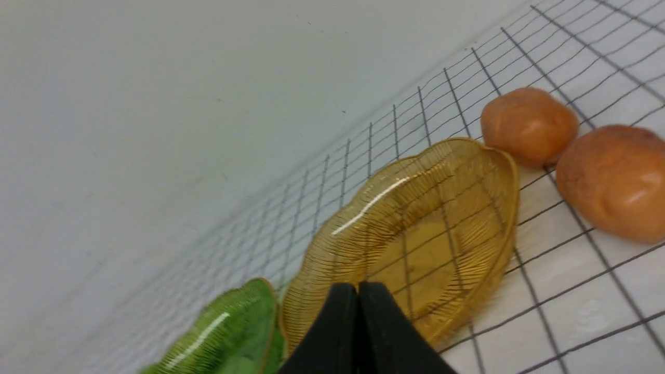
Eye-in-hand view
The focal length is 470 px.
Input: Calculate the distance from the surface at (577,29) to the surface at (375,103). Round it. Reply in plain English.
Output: The vector from the surface at (577,29) to the surface at (375,103) has a length of 34 centimeters.
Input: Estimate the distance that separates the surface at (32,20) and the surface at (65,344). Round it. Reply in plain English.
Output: Straight-line distance, the surface at (32,20) to the surface at (65,344): 85 centimeters.
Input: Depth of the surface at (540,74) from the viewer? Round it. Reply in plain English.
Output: The distance from the camera to the surface at (540,74) is 51 centimeters.
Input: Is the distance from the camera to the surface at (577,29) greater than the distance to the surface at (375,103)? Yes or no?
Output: No.
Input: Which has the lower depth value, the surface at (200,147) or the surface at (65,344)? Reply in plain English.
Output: The surface at (200,147) and the surface at (65,344) differ in depth, and the closer of them is the surface at (200,147).
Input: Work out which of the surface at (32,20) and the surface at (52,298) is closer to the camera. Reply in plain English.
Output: Of the surface at (32,20) and the surface at (52,298), the one in front from the camera's view is the surface at (32,20).
